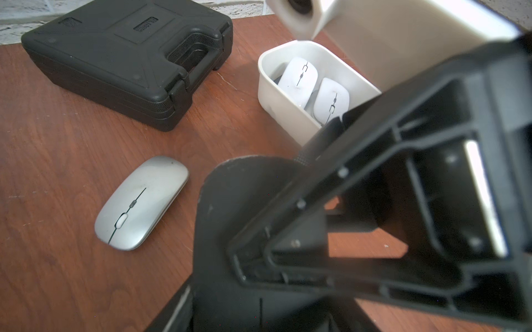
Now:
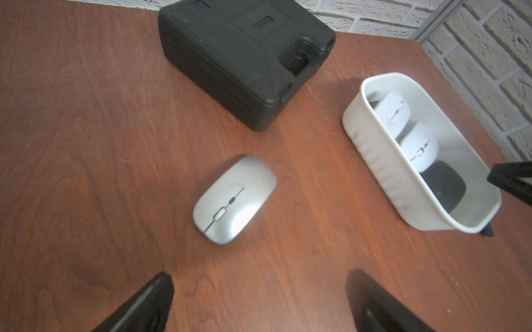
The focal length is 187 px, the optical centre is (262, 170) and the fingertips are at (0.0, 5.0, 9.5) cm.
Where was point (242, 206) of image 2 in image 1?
[145, 206]
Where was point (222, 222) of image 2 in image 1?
[125, 227]
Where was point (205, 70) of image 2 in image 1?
[89, 85]
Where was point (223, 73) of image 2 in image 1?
[104, 83]
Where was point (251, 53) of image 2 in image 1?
[132, 56]
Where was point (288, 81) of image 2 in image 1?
[175, 73]
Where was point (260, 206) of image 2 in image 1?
[171, 201]
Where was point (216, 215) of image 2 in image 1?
[117, 223]
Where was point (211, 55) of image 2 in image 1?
[85, 68]
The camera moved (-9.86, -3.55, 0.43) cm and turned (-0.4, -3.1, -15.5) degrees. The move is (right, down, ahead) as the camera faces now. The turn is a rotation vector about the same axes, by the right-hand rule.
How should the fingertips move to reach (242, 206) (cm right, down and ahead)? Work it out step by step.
Match in image 1: (145, 206)
Lens distortion: small
With the camera's turn undone = (145, 206) rotated by (0.4, 3.1, 15.5) degrees = (154, 173)
Parallax in x = 154 - 242 = -88 px
Pixels from centre = 154 - 262 = -108 px
Depth = (focal length * move right - pixels from centre * move ahead) / parallax = (187 * (-9.86) - (-108) * 0.43) / (-88) = (-1843.82 - (-46.44)) / (-88) = -1797.38 / (-88) = 20.4 cm
Right of the camera ≈ -2.2 cm
Down from the camera ≈ 3.7 cm
Offset = (right, down, depth) - fingertips = (-2.2, 3.7, 20.4) - (0.0, 5.0, 9.5) = (-2.2, -1.3, 10.9) cm
Is that point where the fingertips would close? no
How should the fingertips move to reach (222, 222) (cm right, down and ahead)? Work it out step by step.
Match in image 1: (125, 227)
Lens distortion: small
With the camera's turn undone = (125, 227) rotated by (0.4, 3.1, 15.5) degrees = (131, 188)
Parallax in x = 131 - 222 = -91 px
Pixels from centre = 131 - 262 = -131 px
Depth = (focal length * move right - pixels from centre * move ahead) / parallax = (187 * (-9.86) - (-131) * 0.43) / (-91) = (-1843.82 - (-56.33)) / (-91) = -1787.49 / (-91) = 19.6 cm
Right of the camera ≈ -4.2 cm
Down from the camera ≈ 5.1 cm
Offset = (right, down, depth) - fingertips = (-4.2, 5.1, 19.6) - (0.0, 5.0, 9.5) = (-4.2, 0.1, 10.1) cm
Is that point where the fingertips would close? no
